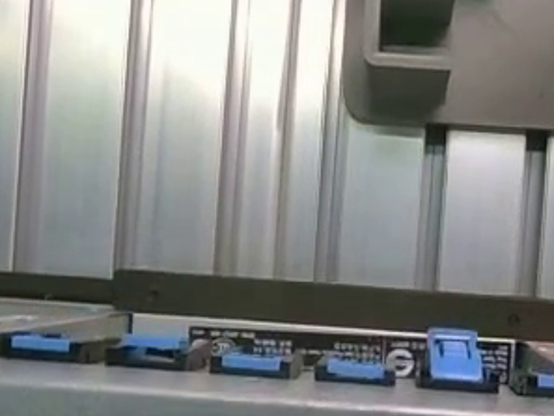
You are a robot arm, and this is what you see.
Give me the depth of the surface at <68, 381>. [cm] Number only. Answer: 12.7
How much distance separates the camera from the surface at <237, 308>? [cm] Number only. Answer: 28.0
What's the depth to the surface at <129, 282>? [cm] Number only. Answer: 29.1
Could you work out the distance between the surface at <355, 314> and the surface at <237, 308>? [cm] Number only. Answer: 4.4
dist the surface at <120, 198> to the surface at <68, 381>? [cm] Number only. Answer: 18.2
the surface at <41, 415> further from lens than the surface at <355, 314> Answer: no
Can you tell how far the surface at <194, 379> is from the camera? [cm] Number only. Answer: 13.5
